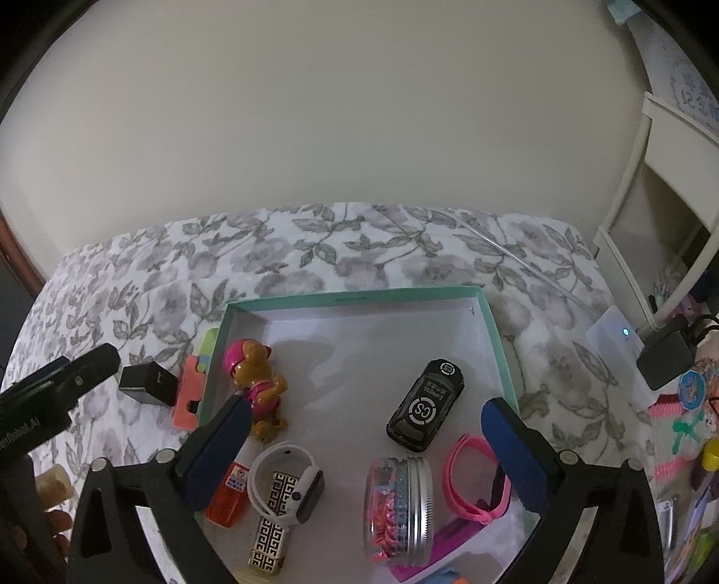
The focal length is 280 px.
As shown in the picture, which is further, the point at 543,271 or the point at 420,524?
the point at 543,271

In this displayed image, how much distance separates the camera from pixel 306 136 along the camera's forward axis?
310mm

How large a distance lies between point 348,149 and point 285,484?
0.377 metres

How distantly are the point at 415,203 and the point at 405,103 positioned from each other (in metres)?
0.147

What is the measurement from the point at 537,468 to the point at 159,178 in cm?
58.8

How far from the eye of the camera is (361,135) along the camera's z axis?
0.305m

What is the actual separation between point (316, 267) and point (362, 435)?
18.3 centimetres

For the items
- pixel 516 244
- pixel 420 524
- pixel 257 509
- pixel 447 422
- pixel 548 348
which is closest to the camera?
pixel 420 524

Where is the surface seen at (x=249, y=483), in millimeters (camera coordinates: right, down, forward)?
(-75, 108, 145)

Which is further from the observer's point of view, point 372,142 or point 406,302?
point 372,142

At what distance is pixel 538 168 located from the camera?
0.978 feet

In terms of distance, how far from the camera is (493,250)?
0.995 feet

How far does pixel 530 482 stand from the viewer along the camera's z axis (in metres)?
0.062

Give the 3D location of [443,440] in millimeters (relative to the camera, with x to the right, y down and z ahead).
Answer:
(59, 92, 186)

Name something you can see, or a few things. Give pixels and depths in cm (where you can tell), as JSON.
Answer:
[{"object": "white watch", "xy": [288, 485]}, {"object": "black toy car", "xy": [425, 404], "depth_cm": 17.5}, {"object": "red tube", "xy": [229, 494], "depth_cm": 14.9}, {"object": "black adapter", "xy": [665, 360]}, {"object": "pink band", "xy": [472, 481]}, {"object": "white plug box", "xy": [623, 337]}]

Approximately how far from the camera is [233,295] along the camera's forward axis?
0.917 ft

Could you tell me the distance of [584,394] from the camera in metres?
0.192

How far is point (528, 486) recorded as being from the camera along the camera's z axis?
0.203ft
